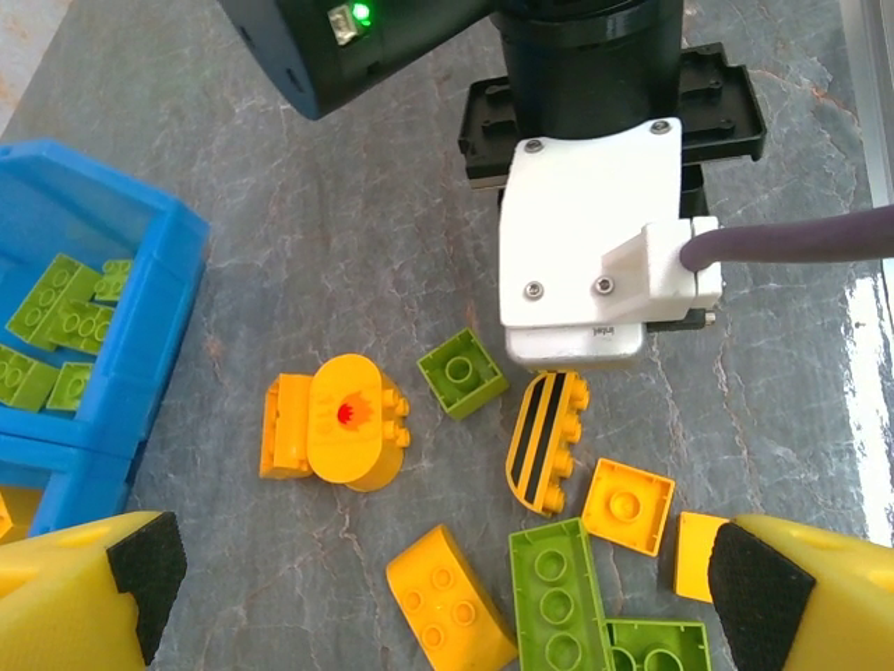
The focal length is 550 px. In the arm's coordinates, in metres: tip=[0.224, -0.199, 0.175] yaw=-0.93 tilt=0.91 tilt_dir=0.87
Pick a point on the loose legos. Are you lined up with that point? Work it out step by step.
Loose legos: at (558, 594)
Going straight down, the gripper lands at: (554, 567)
Offset right in the image ~ 0.001 m
Offset up in the image ~ -0.010 m
Image right, in the arm's axes = (cos(yaw), sin(yaw)) = (cos(-0.93), sin(-0.93)) = (0.598, -0.802)
Image up, in the arm's axes = (-sin(yaw), cos(yaw)) = (0.802, 0.598)
Move = offset right * image right + offset up * image up = 0.001 * (0.598, -0.802) + (-0.010) * (0.802, 0.598) = (-0.007, -0.007) m
Goal = tip + move = (0.224, -0.199) + (-0.007, -0.007) = (0.217, -0.206) m
Length of the move = sqrt((-0.007)**2 + (-0.007)**2) = 0.010 m
Lined up (within 0.02 m)? 0.010 < 0.02, so yes
